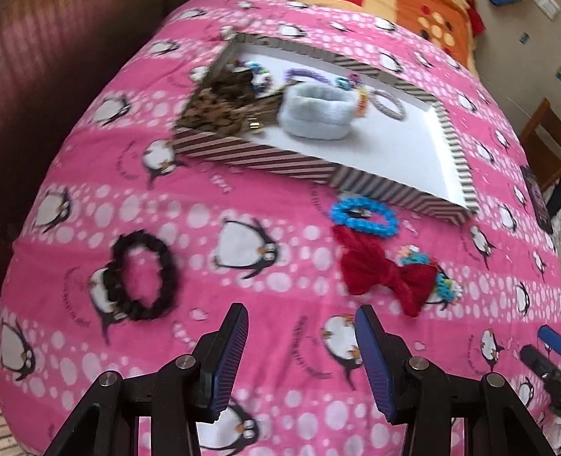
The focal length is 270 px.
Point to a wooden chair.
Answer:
[550, 145]

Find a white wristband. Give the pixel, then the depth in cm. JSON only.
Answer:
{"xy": [316, 111], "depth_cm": 25.0}

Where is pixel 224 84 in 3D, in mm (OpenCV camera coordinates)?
(-65, -161, 270)

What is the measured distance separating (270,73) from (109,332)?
1.127 feet

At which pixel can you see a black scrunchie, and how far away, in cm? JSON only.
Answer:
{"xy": [144, 278], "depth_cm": 18.7}

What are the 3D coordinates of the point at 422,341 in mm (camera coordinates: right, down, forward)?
(128, 102, 207)

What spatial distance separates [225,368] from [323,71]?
0.398 metres

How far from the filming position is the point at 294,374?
178 mm

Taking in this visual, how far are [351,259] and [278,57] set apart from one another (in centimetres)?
31.3

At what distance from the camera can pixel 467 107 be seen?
0.429 metres

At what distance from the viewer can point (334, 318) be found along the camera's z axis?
8.05 inches

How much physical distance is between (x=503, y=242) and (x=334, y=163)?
0.295m

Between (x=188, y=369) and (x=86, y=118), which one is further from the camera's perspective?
(x=86, y=118)

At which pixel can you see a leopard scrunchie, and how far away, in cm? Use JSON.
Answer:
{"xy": [220, 105], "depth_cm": 21.5}

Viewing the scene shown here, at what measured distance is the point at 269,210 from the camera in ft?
0.770

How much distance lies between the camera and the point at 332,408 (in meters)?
0.170

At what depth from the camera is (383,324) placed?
20.9 centimetres

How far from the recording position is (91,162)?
21.8 centimetres

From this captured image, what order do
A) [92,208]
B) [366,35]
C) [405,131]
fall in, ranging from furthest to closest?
[366,35], [405,131], [92,208]

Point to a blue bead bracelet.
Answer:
(364, 216)

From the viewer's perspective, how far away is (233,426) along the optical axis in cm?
15.2

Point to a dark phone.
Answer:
(539, 197)

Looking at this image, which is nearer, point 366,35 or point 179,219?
point 179,219
